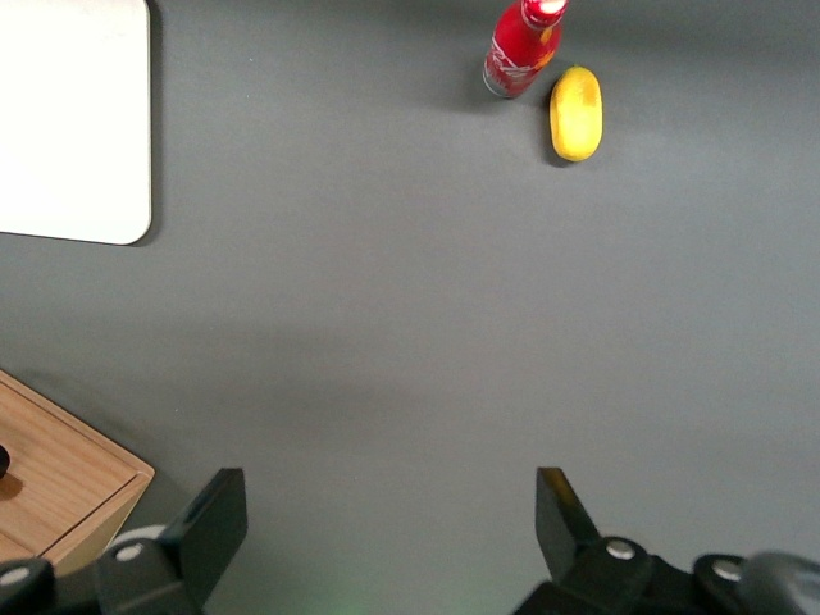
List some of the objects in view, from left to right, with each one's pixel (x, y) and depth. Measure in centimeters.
wooden box: [67, 488], 50.8 cm
white board: [74, 74], 50.5 cm
red bottle: [527, 36], 36.5 cm
yellow mango: [575, 101], 46.0 cm

